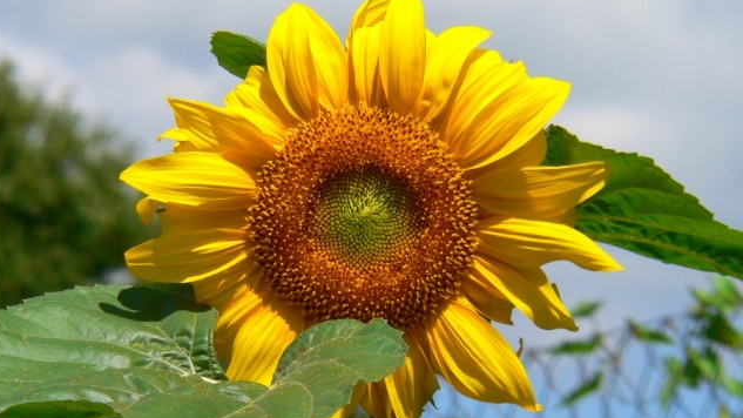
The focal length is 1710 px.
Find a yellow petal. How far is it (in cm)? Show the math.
Position in the image: (540, 244)
Endpoints: (475, 231), (621, 267)
Size in the image = sqrt((621 - 475)^2 + (267 - 231)^2) = 150 px
Real size: about 6.8 cm
Distance from the camera = focal length * real size / size in the image = 1710 * 6.8 / 150 = 77.5 cm
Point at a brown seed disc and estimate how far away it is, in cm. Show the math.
Position in the image: (363, 218)
Endpoints: (257, 183), (471, 254)
Size in the image = sqrt((471 - 257)^2 + (254 - 183)^2) = 225 px
Real size: about 10.8 cm
Distance from the camera = focal length * real size / size in the image = 1710 * 10.8 / 225 = 82.1 cm
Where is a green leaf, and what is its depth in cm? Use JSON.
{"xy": [276, 405], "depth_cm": 66.0}
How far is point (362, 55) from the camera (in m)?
0.810
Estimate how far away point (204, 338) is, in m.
0.758
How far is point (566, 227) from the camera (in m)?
0.780
